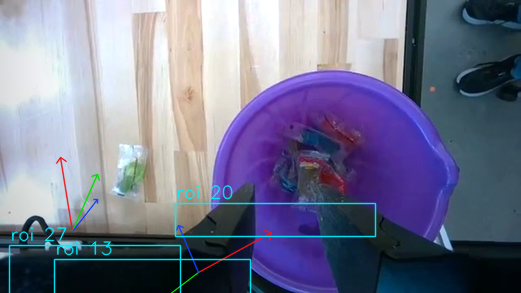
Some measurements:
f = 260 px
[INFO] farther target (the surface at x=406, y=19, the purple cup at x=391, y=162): surface at x=406, y=19
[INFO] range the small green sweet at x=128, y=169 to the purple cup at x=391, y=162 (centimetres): 30.2
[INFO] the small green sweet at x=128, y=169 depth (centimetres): 33.5
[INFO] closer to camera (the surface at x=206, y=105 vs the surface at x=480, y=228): surface at x=206, y=105
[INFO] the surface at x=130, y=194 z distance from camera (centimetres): 34.3
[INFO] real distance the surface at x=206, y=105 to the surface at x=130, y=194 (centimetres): 15.6
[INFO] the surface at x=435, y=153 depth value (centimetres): 17.5
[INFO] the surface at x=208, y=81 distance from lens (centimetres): 31.5
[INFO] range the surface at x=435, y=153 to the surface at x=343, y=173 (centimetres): 11.5
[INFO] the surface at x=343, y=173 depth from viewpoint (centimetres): 28.4
